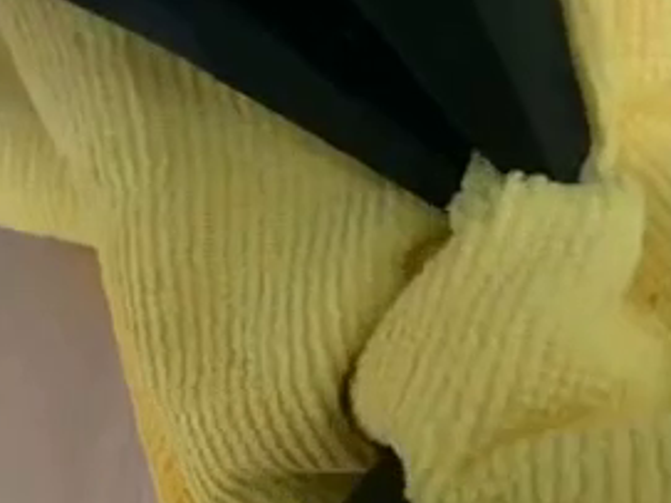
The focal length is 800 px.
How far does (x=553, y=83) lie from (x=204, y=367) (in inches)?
2.10

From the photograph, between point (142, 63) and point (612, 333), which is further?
point (142, 63)

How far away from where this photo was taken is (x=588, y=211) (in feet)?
0.284

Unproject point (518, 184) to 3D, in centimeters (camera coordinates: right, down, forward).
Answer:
(2.0, -0.7, 8.9)

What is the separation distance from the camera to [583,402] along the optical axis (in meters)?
0.077

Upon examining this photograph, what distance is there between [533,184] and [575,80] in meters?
0.013

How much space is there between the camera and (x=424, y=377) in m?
0.085

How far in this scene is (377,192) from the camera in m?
0.100

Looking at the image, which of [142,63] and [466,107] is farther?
[142,63]

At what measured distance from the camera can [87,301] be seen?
13.2 centimetres

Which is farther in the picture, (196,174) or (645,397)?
(196,174)

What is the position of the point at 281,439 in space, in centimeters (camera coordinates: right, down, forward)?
(-0.7, 2.3, 9.7)

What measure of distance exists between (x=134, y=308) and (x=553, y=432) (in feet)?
0.183

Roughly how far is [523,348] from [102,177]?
5.9cm

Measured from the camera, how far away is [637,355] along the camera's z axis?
0.262 ft

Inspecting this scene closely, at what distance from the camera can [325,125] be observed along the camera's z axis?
0.091 metres

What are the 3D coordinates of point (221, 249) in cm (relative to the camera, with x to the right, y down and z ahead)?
(-1.4, 0.0, 10.4)

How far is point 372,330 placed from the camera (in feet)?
0.314

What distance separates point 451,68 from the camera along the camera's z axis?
0.269 ft

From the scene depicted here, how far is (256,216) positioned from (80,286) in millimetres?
44
